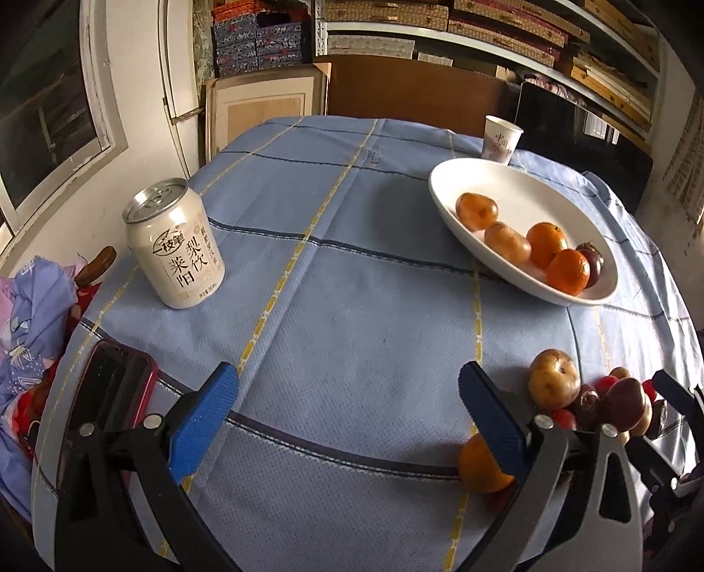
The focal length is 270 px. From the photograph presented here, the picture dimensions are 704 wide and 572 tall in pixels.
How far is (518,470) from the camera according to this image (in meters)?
0.056

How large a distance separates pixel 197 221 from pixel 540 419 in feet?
0.688

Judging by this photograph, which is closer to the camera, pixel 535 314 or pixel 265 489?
pixel 265 489

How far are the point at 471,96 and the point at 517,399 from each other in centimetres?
130.6

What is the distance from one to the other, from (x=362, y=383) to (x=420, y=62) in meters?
1.286

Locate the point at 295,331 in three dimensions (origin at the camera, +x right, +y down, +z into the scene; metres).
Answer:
(-0.037, 0.029, 0.185)

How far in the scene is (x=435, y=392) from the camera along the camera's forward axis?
0.158 metres

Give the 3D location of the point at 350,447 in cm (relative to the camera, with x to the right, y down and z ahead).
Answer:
(0.1, 9.0, 13.7)

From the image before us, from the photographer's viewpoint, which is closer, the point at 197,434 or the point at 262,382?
the point at 197,434

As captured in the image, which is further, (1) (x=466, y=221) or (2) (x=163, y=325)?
(1) (x=466, y=221)

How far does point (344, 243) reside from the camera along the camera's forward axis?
243mm

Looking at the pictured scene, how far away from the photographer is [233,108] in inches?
40.34

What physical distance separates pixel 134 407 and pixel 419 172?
1.346 ft

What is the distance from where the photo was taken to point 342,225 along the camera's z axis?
0.260 m

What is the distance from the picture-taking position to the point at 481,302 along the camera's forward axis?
0.204 m

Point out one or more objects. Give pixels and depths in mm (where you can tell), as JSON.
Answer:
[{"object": "red-cased phone", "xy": [110, 387]}, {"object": "white drink can", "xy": [176, 247], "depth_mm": 150}]

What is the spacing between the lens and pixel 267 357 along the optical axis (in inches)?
6.77

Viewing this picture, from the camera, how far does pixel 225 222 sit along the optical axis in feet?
0.855
